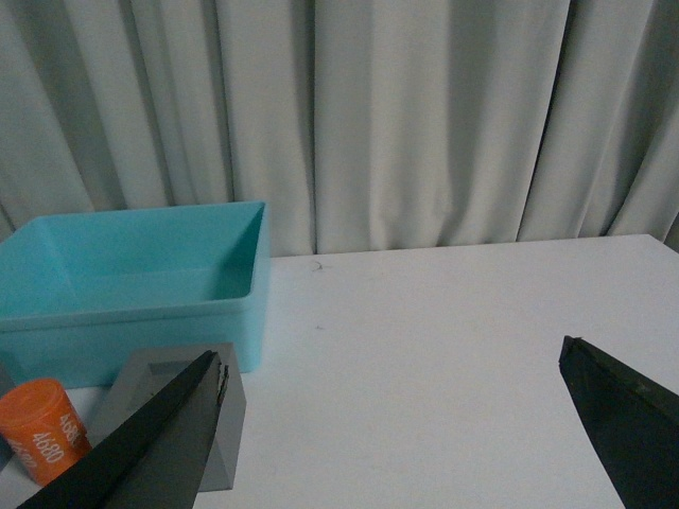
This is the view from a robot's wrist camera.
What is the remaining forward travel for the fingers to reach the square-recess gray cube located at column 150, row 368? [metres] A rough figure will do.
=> 0.18 m.
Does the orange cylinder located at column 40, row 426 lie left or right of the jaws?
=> left
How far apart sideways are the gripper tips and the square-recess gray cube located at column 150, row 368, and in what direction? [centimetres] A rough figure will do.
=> Just about 17 cm to the left.
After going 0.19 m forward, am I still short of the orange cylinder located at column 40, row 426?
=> no
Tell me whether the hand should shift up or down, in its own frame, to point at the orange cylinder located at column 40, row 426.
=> Move down.
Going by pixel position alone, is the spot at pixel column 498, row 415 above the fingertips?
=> No.
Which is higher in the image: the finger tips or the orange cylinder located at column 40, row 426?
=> The finger tips are higher in the image.
